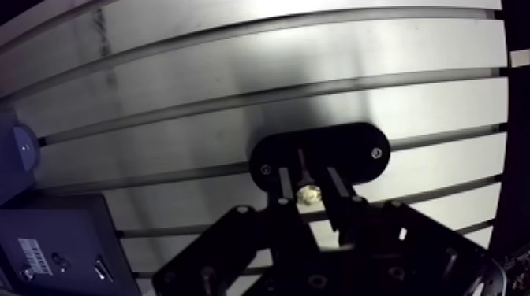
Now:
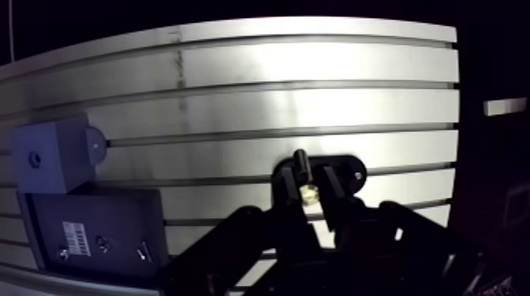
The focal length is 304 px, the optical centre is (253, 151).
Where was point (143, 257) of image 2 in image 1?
[102, 277]
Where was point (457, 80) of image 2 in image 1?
[500, 8]
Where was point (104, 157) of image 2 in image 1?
[38, 159]
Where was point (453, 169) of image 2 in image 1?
[503, 134]
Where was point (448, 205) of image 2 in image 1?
[498, 184]
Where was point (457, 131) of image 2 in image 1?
[506, 80]
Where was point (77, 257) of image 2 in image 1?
[41, 276]
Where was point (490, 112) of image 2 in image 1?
[514, 64]
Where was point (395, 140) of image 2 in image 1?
[424, 96]
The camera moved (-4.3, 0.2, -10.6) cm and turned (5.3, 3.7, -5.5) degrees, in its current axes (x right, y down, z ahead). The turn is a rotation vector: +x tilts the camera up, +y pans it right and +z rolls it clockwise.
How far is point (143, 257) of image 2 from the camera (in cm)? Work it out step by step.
Same point in image 1: (102, 277)
Lens distortion: too large to triangulate
Estimated depth ≈ 34.1 cm
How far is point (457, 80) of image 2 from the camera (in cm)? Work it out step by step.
Same point in image 1: (500, 8)
Lens distortion: too large to triangulate
Estimated depth ≈ 30.2 cm
